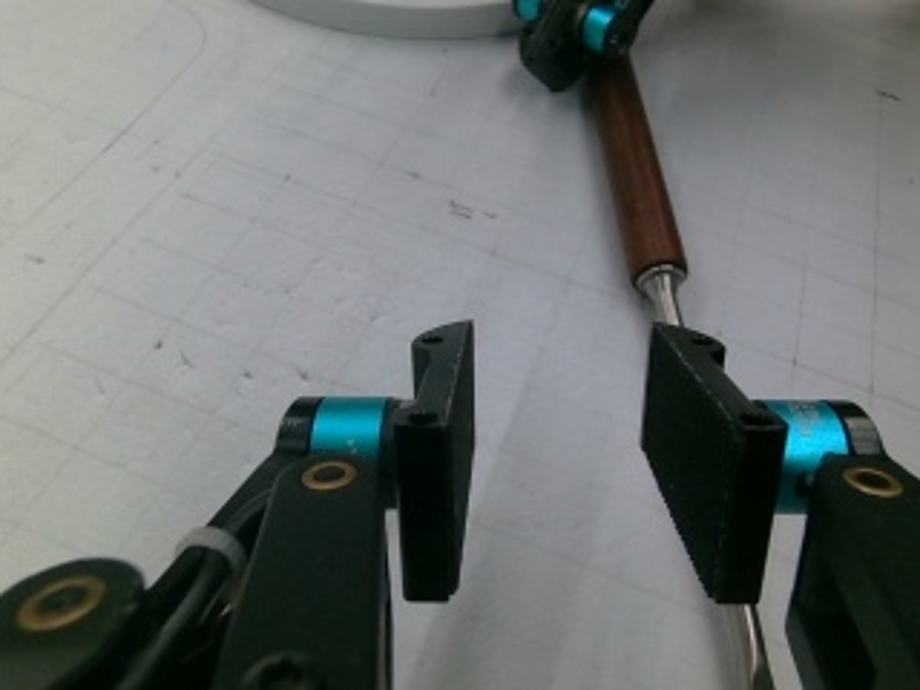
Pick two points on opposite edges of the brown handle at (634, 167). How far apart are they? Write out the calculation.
Real span ≈ 1.6 cm
Endpoints: (610, 173), (657, 163)
Span in pixels = √((657 − 610)² + (173 − 163)²) = 48 px
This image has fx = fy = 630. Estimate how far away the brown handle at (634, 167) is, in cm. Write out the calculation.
Distance from the camera = focal length × real span / span in pixels = 630 × 1.6 / 48 = 21.0 cm
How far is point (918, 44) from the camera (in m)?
0.288
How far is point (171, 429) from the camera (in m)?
0.152
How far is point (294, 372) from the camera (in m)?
0.164
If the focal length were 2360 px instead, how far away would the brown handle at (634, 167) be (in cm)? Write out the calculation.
Distance from the camera = focal length × real span / span in pixels = 2360 × 1.6 / 48 = 78.7 cm
